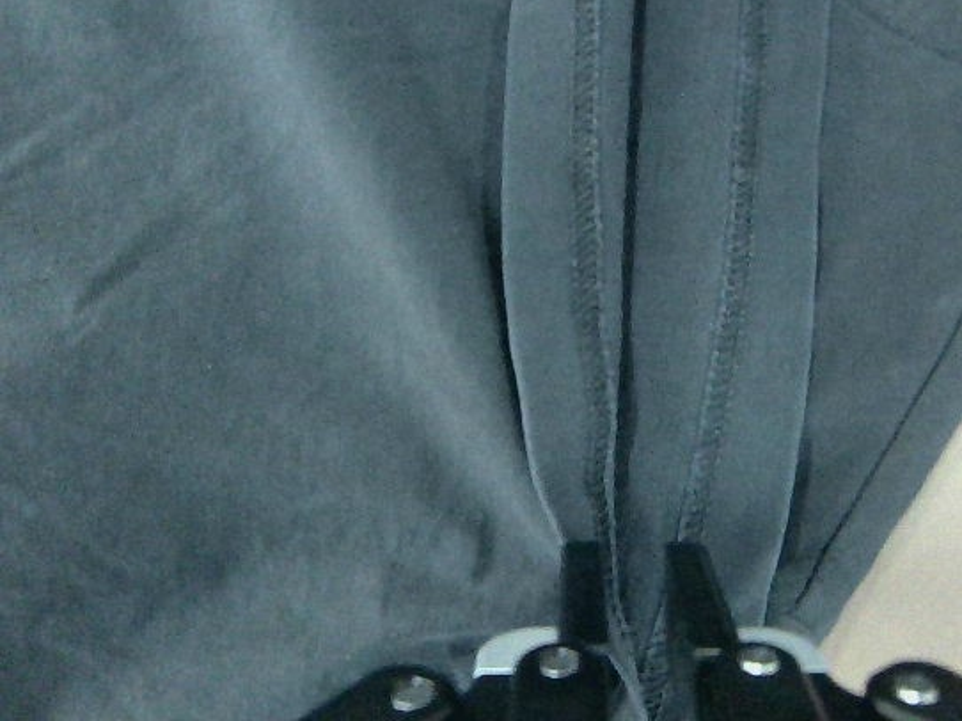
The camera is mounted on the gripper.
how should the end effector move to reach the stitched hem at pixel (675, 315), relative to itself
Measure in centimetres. I'd say 1.4cm right, 4.9cm up and 5.1cm forward.
